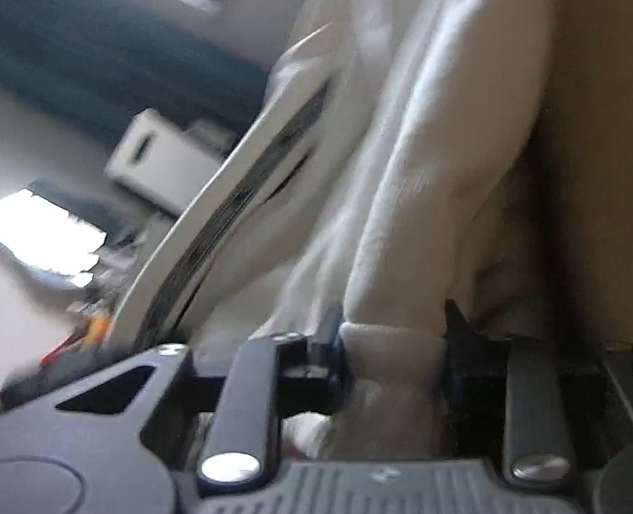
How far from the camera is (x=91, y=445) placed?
64 millimetres

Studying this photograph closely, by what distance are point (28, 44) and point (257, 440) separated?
2443mm

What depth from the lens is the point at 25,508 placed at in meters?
0.050

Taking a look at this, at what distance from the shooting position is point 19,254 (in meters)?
1.741

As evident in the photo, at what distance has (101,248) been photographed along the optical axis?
204.1cm

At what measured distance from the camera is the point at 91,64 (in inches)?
79.02

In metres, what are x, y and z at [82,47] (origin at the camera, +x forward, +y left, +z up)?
(1.948, 1.006, 0.831)

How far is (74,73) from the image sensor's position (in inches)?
80.64

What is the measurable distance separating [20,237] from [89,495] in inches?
81.81

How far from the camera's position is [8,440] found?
62 mm

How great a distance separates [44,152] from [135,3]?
783mm

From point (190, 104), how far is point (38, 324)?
42.07 inches

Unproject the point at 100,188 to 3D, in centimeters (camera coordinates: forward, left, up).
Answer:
(221.7, 96.5, 27.8)

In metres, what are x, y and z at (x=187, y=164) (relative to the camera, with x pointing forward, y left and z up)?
(1.637, 0.414, 0.284)

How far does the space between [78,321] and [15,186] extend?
702 millimetres

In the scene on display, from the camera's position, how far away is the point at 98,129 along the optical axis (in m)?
2.266

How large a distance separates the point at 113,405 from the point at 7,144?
8.005ft

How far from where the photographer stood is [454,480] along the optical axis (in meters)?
0.058
